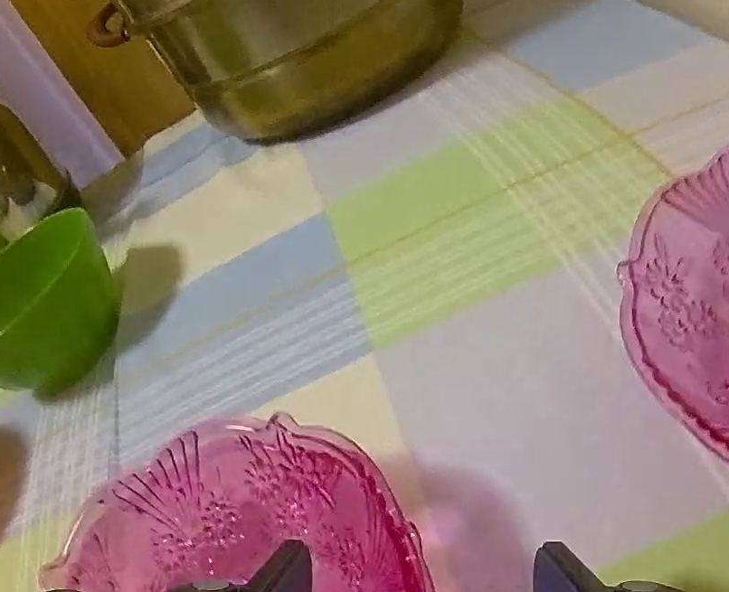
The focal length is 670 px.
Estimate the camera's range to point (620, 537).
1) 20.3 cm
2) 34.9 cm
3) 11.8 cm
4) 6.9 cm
1
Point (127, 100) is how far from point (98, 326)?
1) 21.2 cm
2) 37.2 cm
2
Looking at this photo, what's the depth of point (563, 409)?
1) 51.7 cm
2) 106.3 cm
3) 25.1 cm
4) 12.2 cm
3
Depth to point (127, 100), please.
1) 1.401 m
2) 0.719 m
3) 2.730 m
2
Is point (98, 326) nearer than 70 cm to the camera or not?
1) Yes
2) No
1
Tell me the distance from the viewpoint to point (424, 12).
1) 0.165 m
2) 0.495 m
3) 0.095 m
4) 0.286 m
2
